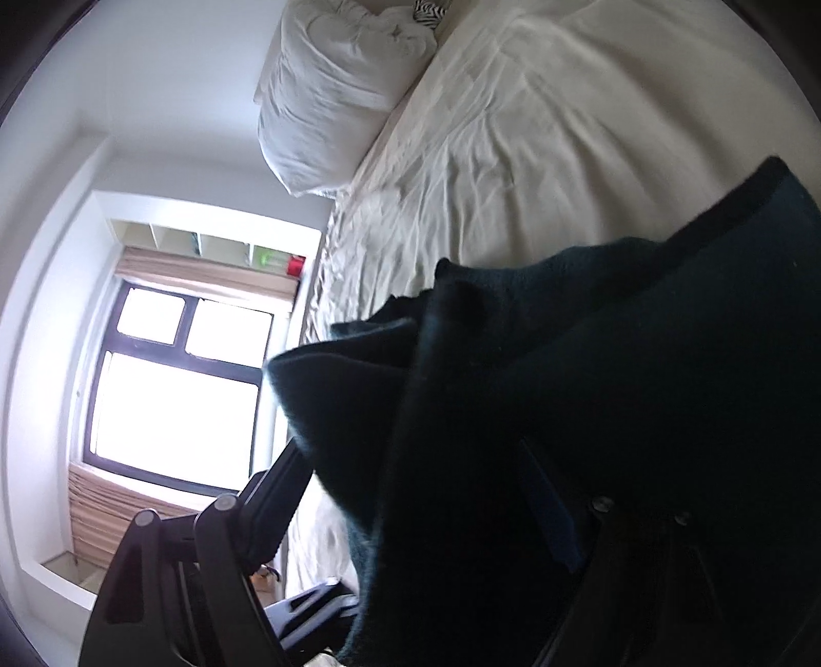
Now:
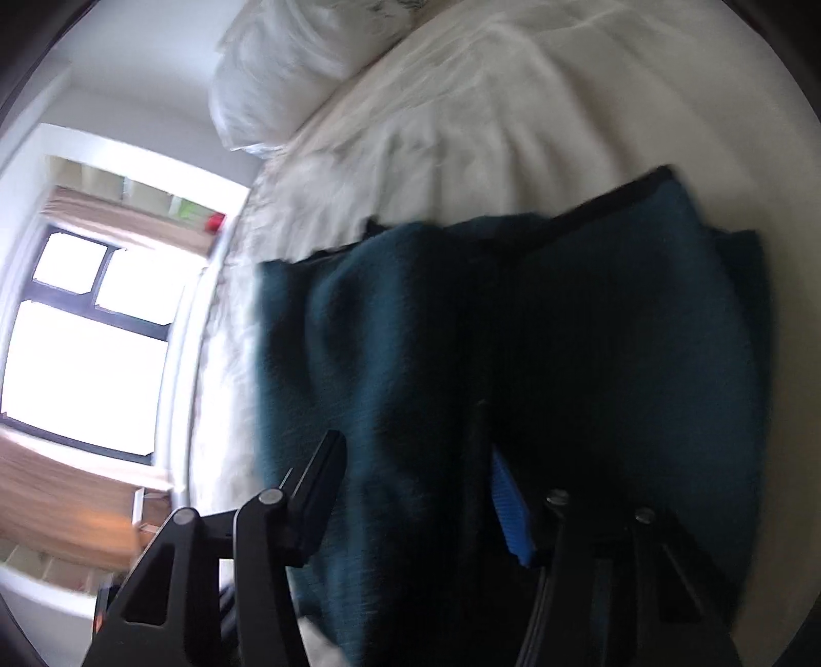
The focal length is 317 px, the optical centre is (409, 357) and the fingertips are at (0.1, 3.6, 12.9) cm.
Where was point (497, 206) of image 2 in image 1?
[587, 230]
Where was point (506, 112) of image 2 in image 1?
[566, 112]
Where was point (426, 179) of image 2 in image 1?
[497, 206]
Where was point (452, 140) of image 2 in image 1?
[515, 156]
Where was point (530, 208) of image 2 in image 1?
[626, 229]
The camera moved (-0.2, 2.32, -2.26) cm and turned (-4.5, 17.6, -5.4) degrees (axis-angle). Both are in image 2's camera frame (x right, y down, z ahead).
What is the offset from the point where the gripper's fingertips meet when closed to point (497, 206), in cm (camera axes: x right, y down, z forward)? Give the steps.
Match in image 1: (587, 230)
Lens distortion: too large to triangulate
Depth ~ 17.3 cm
Right of the camera ~ 5.4 cm
Down from the camera ~ -9.3 cm
From the fingertips = (right, down, depth) - fingertips = (5.4, -9.3, 17.3) - (0.1, 3.6, 12.9) = (5.3, -12.9, 4.4) cm
Would the fingertips close on that exact spot? no
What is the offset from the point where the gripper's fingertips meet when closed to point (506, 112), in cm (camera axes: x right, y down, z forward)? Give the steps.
Match in image 1: (566, 112)
Lens distortion: too large to triangulate
Depth ~ 18.4 cm
Right of the camera ~ 7.6 cm
Down from the camera ~ -19.2 cm
From the fingertips = (right, down, depth) - fingertips = (7.6, -19.2, 18.4) - (0.1, 3.6, 12.9) = (7.5, -22.8, 5.5) cm
Would the fingertips close on that exact spot? no
